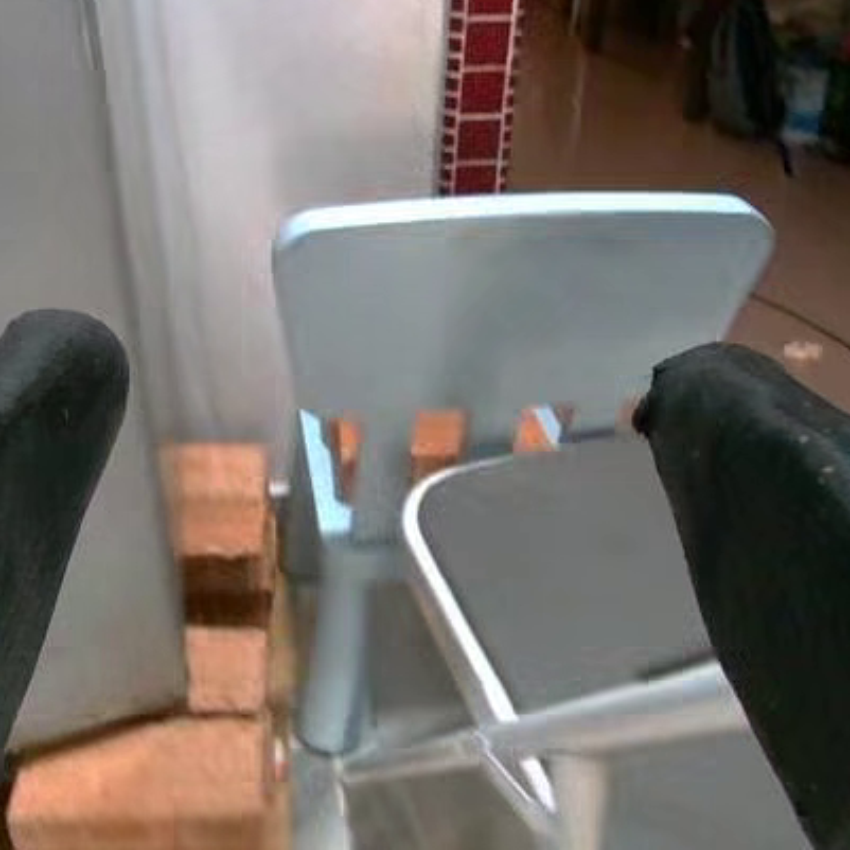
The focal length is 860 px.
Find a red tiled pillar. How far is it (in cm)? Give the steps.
Position in the image: (482, 149)
Edges: (450, 9), (519, 16)
Size in the image = √((519 − 450)² + (16 − 9)²) = 69 px
True size ≈ 6.9 cm
Depth = focal length × true size / size in the image = 860 × 6.9 / 69 = 86.0 cm
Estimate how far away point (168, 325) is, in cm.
102.3
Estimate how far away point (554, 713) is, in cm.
44.5
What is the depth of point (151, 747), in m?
0.73
